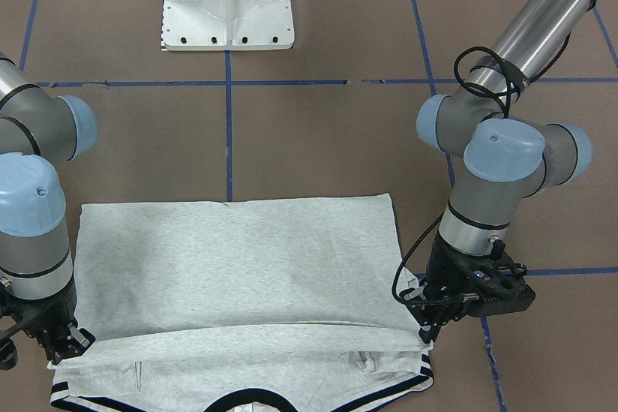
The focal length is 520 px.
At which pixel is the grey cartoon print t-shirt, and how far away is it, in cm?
(193, 313), 80.4 cm
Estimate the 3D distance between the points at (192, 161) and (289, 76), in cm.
26.5
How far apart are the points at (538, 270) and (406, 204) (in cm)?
24.7
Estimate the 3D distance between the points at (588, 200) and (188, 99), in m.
0.75
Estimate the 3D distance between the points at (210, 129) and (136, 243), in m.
0.26
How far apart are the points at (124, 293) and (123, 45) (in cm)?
51.2
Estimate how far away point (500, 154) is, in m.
0.55
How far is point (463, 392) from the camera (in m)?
0.78
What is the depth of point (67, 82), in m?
0.98
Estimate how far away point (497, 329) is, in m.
0.82
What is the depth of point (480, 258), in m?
0.62
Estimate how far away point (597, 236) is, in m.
0.90
